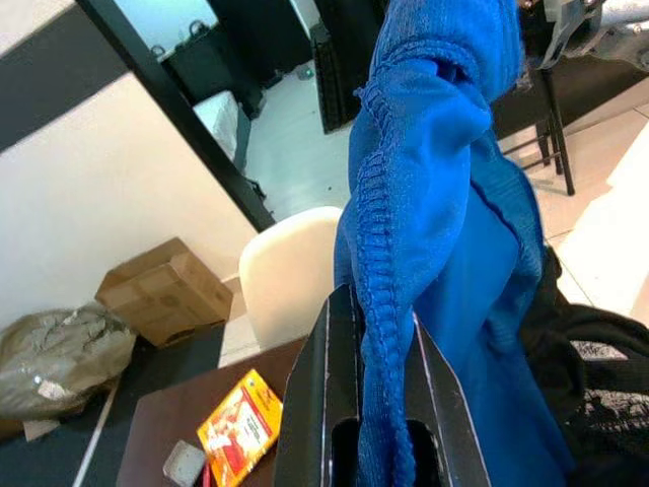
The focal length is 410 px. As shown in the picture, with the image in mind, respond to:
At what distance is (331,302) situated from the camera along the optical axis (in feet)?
0.28

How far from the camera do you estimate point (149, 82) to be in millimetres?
1198

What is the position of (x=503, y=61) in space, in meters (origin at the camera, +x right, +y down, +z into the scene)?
(0.065, -0.067, 0.151)

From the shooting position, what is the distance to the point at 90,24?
1.07m

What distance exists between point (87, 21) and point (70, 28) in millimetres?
51

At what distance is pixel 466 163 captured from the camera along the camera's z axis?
0.399ft

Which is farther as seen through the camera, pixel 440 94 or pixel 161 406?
pixel 161 406

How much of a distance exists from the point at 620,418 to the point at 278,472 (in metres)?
0.45

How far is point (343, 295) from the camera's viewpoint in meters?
0.09

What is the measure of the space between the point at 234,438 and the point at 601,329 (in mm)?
494

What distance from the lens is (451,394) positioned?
0.07 m

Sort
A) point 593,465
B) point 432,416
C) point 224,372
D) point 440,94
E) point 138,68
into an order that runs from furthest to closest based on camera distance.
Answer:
point 138,68 → point 224,372 → point 593,465 → point 440,94 → point 432,416

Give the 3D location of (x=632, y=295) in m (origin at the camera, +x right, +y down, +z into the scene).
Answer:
(0.825, 0.146, 1.098)

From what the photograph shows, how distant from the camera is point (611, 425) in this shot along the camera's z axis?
38.4cm

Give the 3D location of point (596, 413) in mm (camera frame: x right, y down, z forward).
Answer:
(260, 166, 391)

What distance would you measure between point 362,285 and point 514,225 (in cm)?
13.0

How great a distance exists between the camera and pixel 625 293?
43.75 inches

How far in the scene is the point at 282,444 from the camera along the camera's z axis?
6.3 cm

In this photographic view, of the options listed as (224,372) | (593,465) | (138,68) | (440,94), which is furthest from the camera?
(138,68)

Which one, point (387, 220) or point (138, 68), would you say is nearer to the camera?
point (387, 220)

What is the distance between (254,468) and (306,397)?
568mm
